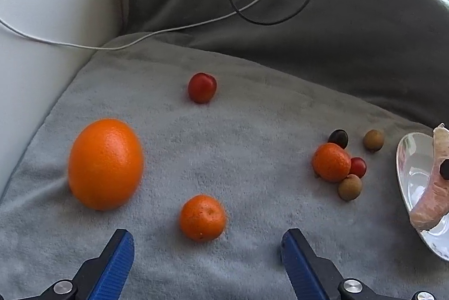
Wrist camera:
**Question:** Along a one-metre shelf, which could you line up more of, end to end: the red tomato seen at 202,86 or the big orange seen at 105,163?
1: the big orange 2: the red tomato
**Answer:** 2

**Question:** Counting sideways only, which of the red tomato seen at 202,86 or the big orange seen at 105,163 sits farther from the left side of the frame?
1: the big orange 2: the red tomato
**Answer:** 2

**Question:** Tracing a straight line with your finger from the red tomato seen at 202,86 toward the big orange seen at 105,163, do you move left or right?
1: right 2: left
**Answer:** 2

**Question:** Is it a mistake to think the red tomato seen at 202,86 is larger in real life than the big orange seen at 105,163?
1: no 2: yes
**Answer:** 2

